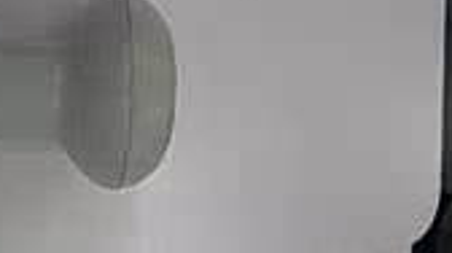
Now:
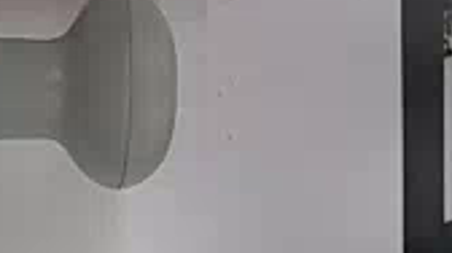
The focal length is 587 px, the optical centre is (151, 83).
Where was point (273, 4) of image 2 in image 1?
out of view
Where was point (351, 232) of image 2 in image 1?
[385, 116]
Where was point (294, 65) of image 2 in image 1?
out of view
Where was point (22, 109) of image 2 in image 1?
moved
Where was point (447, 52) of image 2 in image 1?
out of view
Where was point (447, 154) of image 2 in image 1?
out of view
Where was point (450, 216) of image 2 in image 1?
out of view
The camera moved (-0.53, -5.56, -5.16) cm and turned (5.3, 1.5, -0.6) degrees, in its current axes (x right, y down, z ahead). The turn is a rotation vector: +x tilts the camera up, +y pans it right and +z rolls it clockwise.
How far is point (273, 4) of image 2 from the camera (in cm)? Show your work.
Same point in image 1: out of view, so can't triangulate
Depth ≈ 40.4 cm
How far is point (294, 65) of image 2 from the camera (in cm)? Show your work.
Same point in image 1: out of view, so can't triangulate
Depth ≈ 41.8 cm
